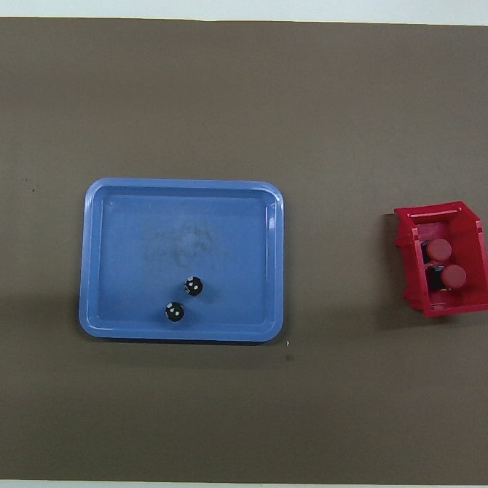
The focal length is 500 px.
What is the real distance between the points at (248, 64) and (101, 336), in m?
0.537
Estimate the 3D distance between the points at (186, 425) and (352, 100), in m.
0.628
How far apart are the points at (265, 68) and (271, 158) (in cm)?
16.4
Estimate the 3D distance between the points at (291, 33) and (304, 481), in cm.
76.4
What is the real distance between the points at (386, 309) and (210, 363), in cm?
31.1
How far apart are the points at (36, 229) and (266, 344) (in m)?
0.438
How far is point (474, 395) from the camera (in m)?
0.825
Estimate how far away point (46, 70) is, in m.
0.890
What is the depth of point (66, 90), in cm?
88.7
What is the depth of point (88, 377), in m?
0.836
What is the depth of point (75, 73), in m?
0.890
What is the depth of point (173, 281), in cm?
84.5
